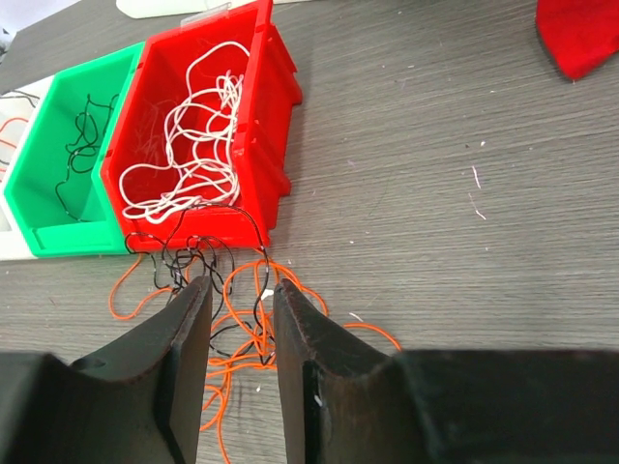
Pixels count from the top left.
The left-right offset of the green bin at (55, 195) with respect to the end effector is 18 centimeters to the left.
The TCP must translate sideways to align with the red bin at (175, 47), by 6 centimeters to the left.
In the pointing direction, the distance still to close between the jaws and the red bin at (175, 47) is 27 centimeters.
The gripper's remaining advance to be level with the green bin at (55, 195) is 21 centimeters.
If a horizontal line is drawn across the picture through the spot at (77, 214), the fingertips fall below it.
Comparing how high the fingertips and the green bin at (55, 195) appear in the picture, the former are lower.
